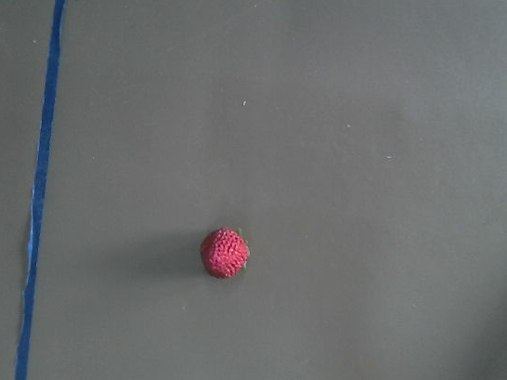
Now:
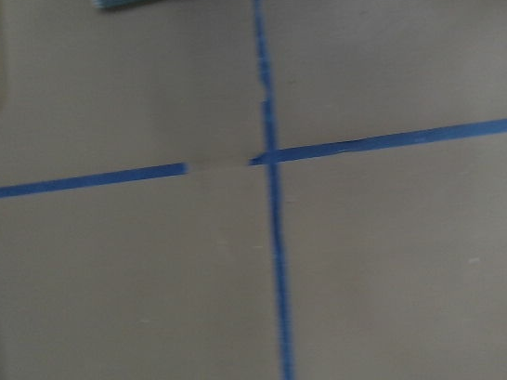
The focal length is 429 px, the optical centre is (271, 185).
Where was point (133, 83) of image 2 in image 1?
out of view
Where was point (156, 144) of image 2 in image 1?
out of view
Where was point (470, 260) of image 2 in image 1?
[240, 100]
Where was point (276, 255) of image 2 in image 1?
[52, 55]
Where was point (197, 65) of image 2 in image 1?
out of view
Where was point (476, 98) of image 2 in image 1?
out of view
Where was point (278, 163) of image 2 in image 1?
out of view
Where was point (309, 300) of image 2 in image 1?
[75, 110]
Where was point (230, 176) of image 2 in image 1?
out of view
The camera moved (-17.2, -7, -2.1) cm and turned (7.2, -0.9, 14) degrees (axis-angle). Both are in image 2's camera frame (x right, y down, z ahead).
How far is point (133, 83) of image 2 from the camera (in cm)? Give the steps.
Match in image 1: out of view, so can't triangulate
Estimated depth: about 36.6 cm
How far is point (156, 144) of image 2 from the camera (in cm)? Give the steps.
Match in image 1: out of view, so can't triangulate
Estimated depth: about 36.2 cm
